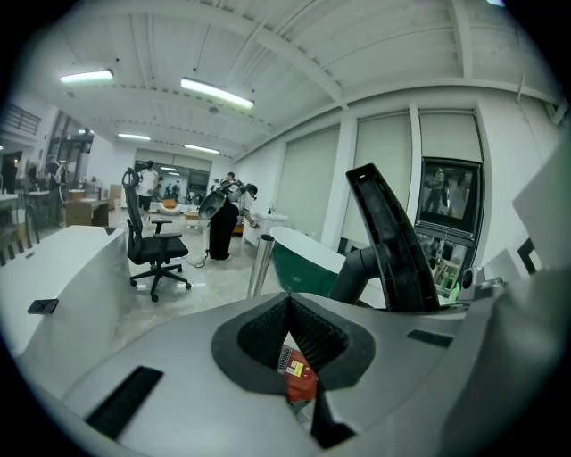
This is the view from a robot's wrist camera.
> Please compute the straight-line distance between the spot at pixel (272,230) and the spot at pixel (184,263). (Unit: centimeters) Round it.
Approx. 133 centimeters
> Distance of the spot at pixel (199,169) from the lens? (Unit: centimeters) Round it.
Approx. 442 centimeters
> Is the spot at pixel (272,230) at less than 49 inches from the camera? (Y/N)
N
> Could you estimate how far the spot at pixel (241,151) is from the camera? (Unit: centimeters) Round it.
Approx. 417 centimeters
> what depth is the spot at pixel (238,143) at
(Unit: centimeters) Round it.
Approx. 390 centimeters
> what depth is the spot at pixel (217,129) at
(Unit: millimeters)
Approx. 3002 millimeters
